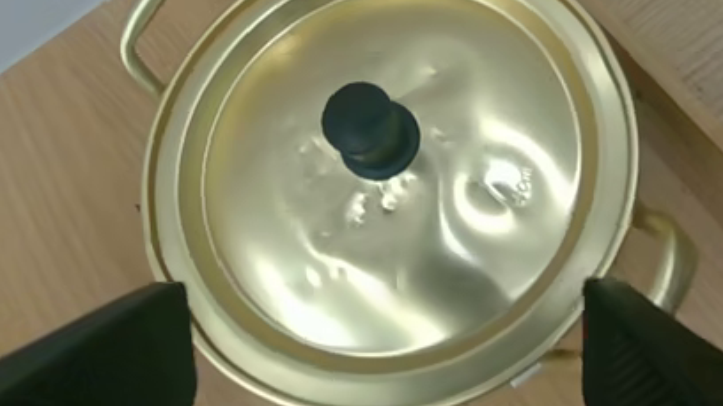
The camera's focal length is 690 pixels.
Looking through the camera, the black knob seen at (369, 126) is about 20.7 centimeters away.
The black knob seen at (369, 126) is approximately 2.4 centimeters in width.
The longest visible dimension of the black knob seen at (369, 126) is 3.4 centimeters.
